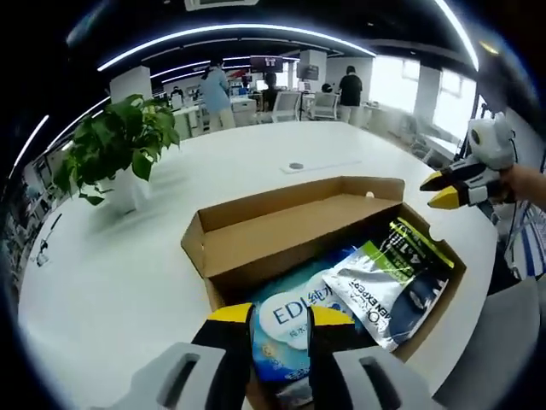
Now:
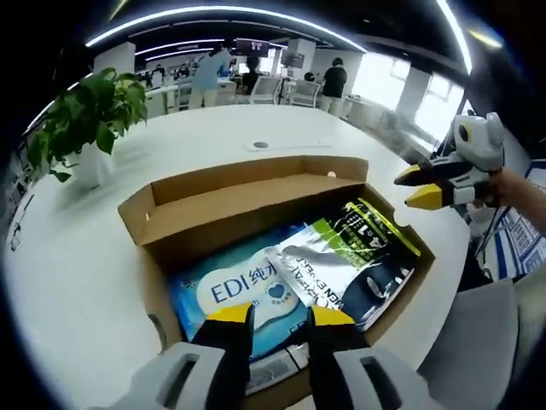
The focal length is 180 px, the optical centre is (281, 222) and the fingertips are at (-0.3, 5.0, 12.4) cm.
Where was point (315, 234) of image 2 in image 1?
[364, 256]
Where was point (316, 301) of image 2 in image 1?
[368, 316]
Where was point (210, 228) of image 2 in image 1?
[273, 258]
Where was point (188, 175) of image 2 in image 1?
[235, 203]
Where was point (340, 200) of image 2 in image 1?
[383, 221]
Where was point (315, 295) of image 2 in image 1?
[368, 310]
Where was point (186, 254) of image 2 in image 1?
[246, 282]
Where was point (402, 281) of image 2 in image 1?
[438, 292]
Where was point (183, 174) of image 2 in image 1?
[231, 202]
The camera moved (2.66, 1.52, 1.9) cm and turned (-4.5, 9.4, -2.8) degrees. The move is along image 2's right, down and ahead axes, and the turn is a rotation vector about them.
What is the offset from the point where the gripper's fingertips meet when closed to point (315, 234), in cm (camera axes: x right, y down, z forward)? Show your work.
In image 1: (364, 256)
Lens distortion: too large to triangulate
Depth by eye ≈ 19.5 cm
Right of the camera = (x - centre x) * depth / focal length = (315 - 281) * 19.5 / 180 = 3.7 cm
Down from the camera = (y - centre y) * depth / focal length = (234 - 222) * 19.5 / 180 = 1.3 cm
From the fingertips = (right, down, depth) - fingertips = (3.7, 1.3, 19.5) - (-0.3, 5.0, 12.4) = (4.0, -3.7, 7.1) cm
Would the fingertips close on that exact spot? no
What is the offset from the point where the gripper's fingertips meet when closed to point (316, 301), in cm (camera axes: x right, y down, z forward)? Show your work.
In image 1: (368, 316)
Lens distortion: too large to triangulate
Depth by eye ≈ 14.6 cm
Right of the camera ≈ 3.0 cm
Down from the camera ≈ 6.9 cm
From the fingertips = (right, down, depth) - fingertips = (3.0, 6.9, 14.6) - (-0.3, 5.0, 12.4) = (3.3, 1.9, 2.2) cm
Would the fingertips close on that exact spot? no
